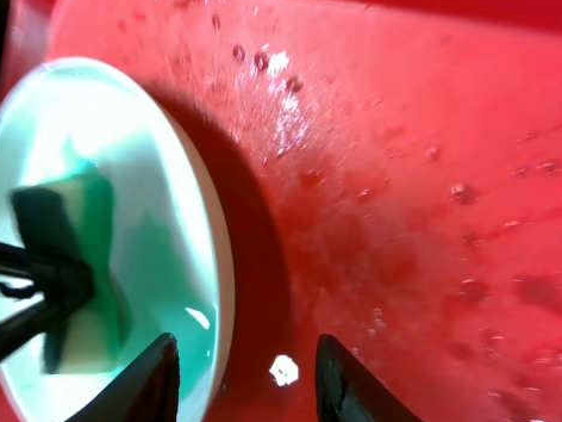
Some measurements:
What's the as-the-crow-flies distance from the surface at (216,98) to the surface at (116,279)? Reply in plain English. The surface at (116,279) lies at a distance from the surface at (216,98) of about 9.2 centimeters.
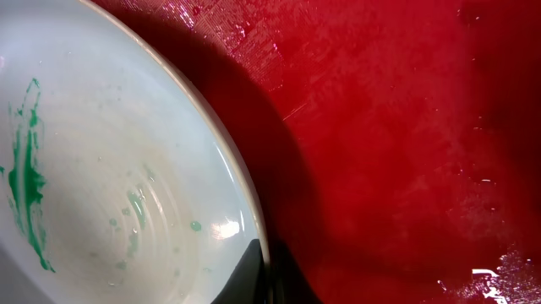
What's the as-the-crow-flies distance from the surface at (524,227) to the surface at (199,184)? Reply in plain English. The surface at (199,184) lies at a distance from the surface at (524,227) of about 9.9 centimeters.
